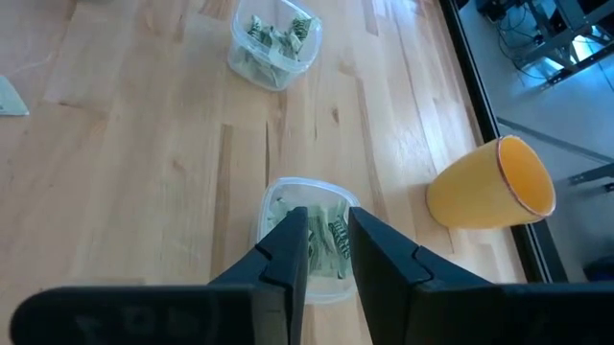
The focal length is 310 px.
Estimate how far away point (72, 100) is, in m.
0.236
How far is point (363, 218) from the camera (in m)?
0.097
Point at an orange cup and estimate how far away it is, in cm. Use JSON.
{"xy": [491, 192], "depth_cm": 29.2}
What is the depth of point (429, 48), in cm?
52.1
